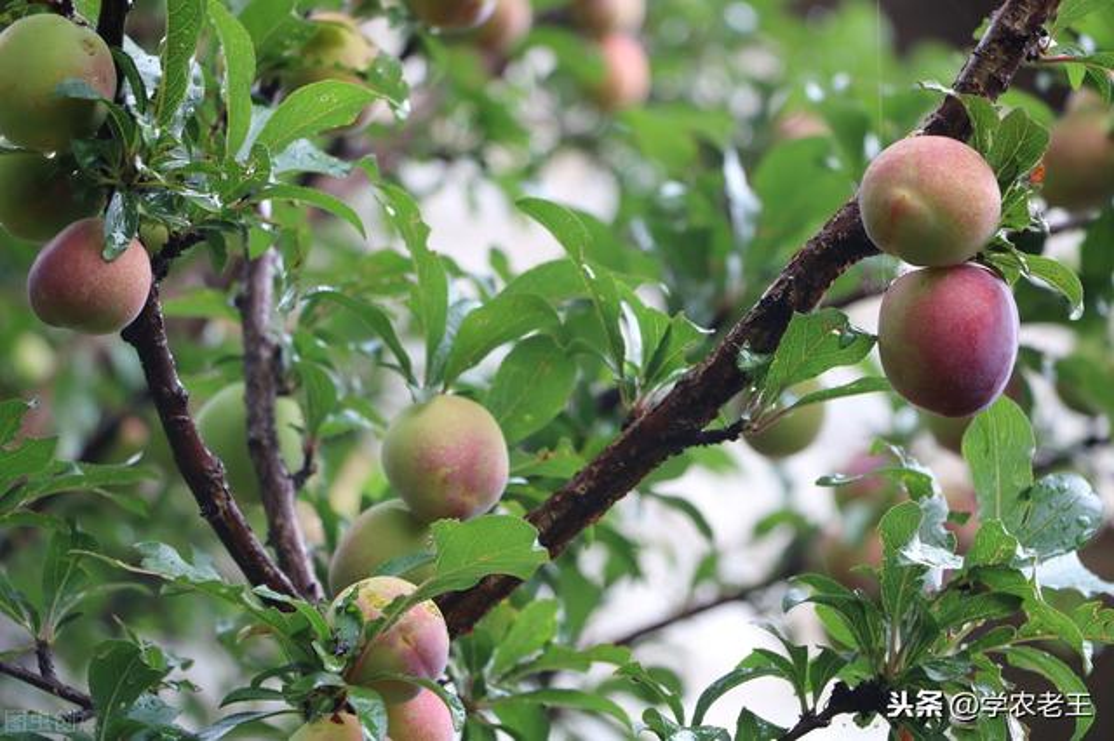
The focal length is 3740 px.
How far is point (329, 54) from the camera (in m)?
1.393
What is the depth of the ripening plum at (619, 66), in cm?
226.0
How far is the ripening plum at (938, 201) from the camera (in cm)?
117.9
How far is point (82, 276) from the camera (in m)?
1.194
